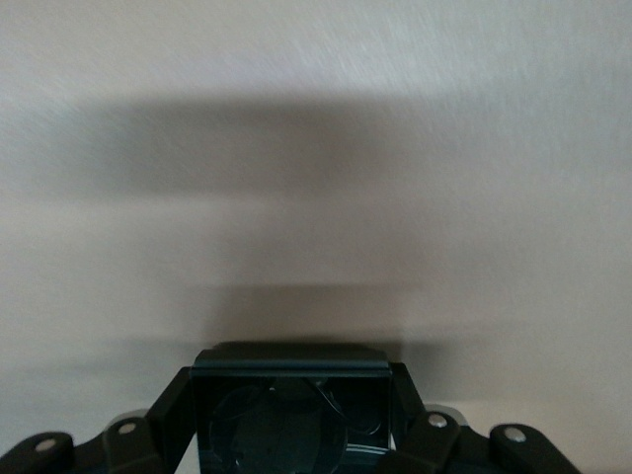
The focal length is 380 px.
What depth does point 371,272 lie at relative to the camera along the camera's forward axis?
14.0cm

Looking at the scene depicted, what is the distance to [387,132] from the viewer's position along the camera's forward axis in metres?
0.125

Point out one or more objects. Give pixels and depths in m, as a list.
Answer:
- phone (291, 420): 0.134 m

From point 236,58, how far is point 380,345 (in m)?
0.114

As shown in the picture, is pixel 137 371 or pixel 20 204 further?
pixel 137 371

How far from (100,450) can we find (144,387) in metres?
0.059

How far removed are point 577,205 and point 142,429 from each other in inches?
6.11

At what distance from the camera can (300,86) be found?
121 mm

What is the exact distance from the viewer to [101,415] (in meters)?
0.165

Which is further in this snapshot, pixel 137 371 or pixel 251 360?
pixel 137 371

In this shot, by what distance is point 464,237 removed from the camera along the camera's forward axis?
0.135 meters

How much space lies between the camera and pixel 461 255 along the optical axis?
13.7 cm

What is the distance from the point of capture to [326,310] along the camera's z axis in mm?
146

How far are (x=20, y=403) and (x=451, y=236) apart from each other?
19.3cm

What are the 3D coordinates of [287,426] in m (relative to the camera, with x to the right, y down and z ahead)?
(-0.011, 0.066, 0.134)

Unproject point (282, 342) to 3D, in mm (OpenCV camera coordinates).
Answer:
(-14, 41, 151)

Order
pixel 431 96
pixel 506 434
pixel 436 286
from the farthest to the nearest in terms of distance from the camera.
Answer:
pixel 436 286 > pixel 431 96 > pixel 506 434

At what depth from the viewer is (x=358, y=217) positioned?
0.134m
